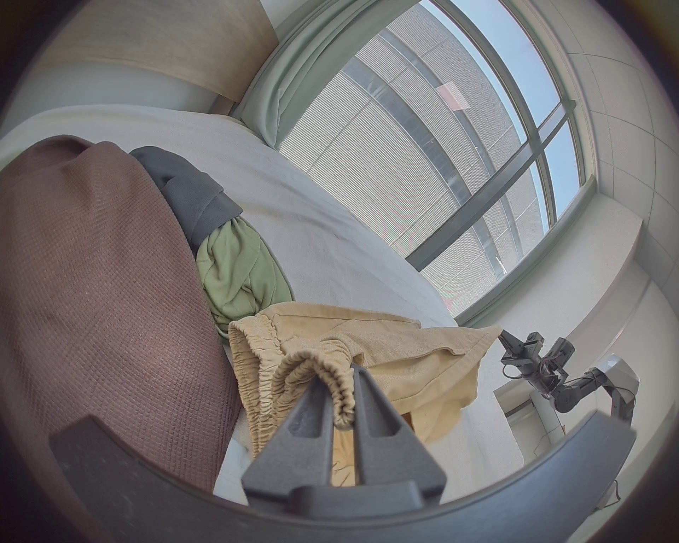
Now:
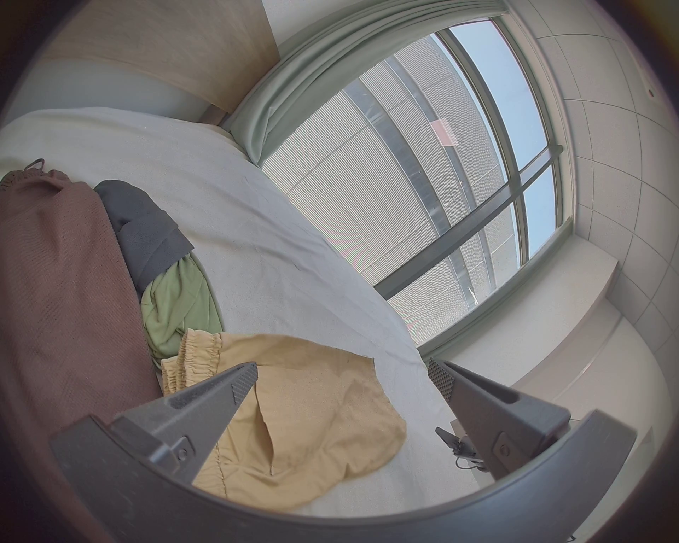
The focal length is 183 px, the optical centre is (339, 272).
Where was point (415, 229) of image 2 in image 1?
[435, 201]
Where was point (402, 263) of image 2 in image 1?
[427, 236]
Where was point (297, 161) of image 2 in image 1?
[311, 142]
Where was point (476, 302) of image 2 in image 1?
[505, 272]
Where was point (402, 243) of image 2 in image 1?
[426, 214]
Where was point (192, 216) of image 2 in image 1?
[230, 187]
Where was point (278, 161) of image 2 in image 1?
[293, 144]
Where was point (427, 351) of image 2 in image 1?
[461, 323]
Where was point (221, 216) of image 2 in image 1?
[257, 189]
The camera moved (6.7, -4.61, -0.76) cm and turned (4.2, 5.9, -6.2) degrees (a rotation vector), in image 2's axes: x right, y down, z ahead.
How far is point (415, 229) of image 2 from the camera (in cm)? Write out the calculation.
Match in image 1: (435, 201)
Lens distortion: too large to triangulate
Depth by eye ~ 134.2 cm
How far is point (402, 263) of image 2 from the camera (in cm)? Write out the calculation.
Match in image 1: (427, 236)
Lens distortion: small
Without the rotation = (427, 236) rotated by (-4.2, -5.9, 6.2) degrees = (407, 259)
Parallax in x = 407 - 402 = 5 px, too small to triangulate
Depth by eye ~ 149.2 cm
